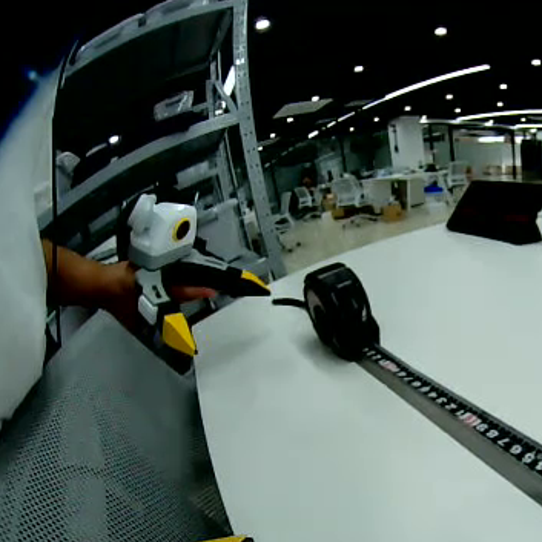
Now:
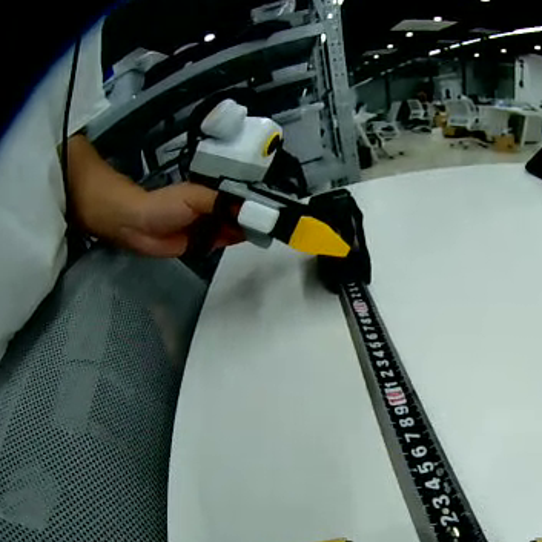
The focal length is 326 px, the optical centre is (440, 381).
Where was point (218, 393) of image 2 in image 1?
[271, 475]
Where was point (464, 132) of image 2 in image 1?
[353, 210]
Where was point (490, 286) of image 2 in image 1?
[481, 325]
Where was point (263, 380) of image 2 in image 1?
[319, 448]
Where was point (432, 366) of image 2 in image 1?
[476, 392]
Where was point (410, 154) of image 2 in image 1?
[306, 243]
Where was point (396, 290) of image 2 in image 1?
[407, 346]
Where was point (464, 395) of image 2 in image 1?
[514, 404]
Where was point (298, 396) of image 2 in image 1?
[369, 451]
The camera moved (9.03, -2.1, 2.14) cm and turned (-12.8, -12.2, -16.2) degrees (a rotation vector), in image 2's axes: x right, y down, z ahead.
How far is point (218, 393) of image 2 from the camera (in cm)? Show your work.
Same point in image 1: (271, 475)
Lens distortion: too large to triangulate
Estimated depth ≈ 21.1 cm
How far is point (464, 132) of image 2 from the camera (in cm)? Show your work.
Same point in image 1: (353, 210)
Lens distortion: too large to triangulate
Estimated depth ≈ 361.6 cm
